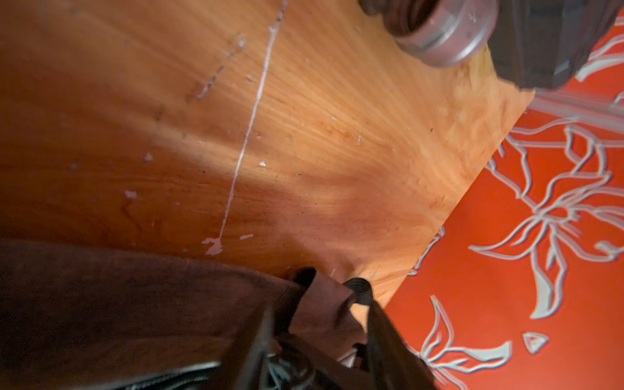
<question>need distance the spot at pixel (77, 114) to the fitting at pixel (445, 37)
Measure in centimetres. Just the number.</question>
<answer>16.4</answer>
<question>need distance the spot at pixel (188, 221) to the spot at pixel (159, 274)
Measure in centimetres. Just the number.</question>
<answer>3.3</answer>
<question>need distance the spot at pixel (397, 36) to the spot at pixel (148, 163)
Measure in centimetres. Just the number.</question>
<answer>13.9</answer>
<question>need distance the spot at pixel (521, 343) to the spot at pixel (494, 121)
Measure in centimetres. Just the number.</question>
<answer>46.5</answer>
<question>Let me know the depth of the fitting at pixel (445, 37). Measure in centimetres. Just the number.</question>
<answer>11.5</answer>
